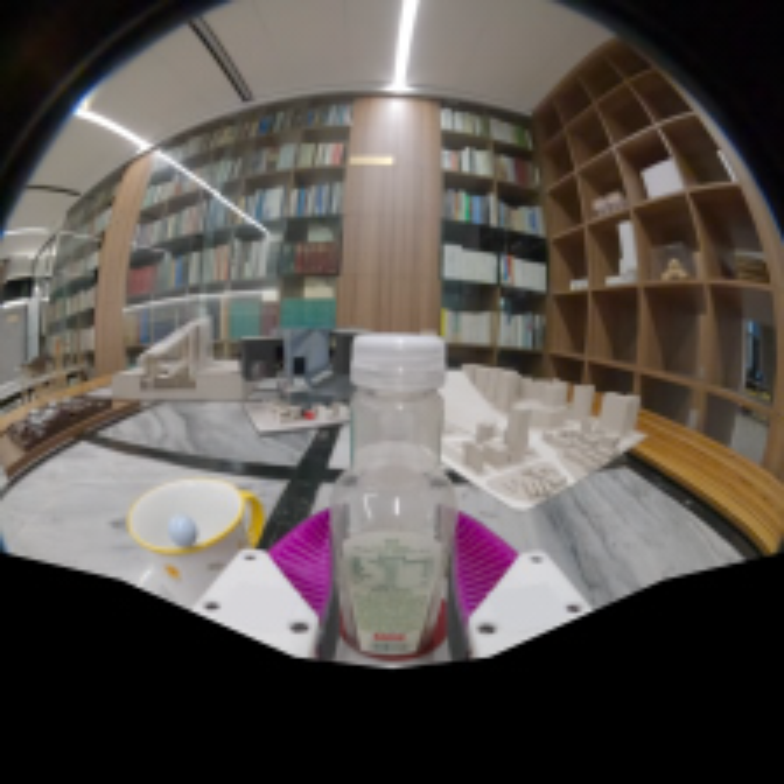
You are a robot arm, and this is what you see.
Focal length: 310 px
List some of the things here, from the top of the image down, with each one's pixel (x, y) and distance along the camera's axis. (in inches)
- white architectural city model: [519, 439], 19.4 in
- white yellow cup: [232, 519], 6.7 in
- light blue ball: [183, 530], 5.1 in

